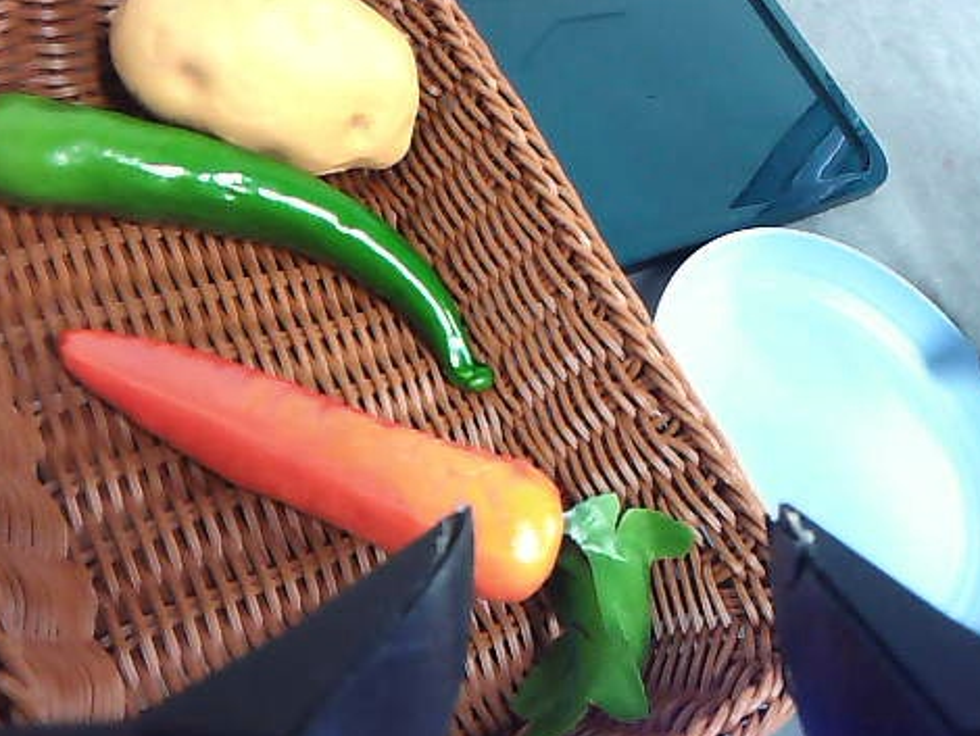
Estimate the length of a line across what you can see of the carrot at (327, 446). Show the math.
Real span ~ 13.9 cm
Edge pixels: (76, 330), (560, 555)
Apparent span = sqrt((560 - 76)**2 + (555 - 330)**2) = 534 px
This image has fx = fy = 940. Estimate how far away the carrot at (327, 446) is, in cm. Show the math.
Depth = focal length * real span / apparent span = 940 * 13.9 / 534 = 24.5 cm
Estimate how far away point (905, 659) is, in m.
0.076
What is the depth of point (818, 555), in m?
0.100
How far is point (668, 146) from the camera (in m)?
0.447
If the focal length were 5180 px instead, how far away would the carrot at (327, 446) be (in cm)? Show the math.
Depth = focal length * real span / apparent span = 5180 * 13.9 / 534 = 134.8 cm
